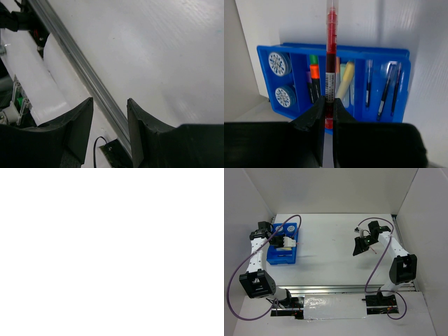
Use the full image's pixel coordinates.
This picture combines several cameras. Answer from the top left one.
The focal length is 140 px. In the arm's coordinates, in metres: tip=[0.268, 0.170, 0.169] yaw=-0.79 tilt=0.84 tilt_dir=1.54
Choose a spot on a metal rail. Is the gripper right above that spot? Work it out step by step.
Metal rail: pixel (87, 77)
Going straight down, the gripper lands at: (160, 74)
Gap right in the picture ~ -0.218 m
Gap up in the picture ~ -0.042 m
Picture right, in the arm's axes = (cos(yaw), sin(yaw)) = (cos(-0.79), sin(-0.79)) = (0.704, -0.710)
Picture up, in the arm's axes = (-sin(yaw), cos(yaw)) = (0.710, 0.704)
Move = gap right * picture right + gap up * picture up = -0.218 * (0.704, -0.710) + (-0.042) * (0.710, 0.704) = (-0.183, 0.125) m
Goal = tip + move = (0.268, 0.170) + (-0.183, 0.125) = (0.085, 0.295) m
Length of the move = sqrt((-0.183)**2 + 0.125**2) = 0.222 m
Lined up (within 0.02 m)? 0.222 >= 0.02, so no
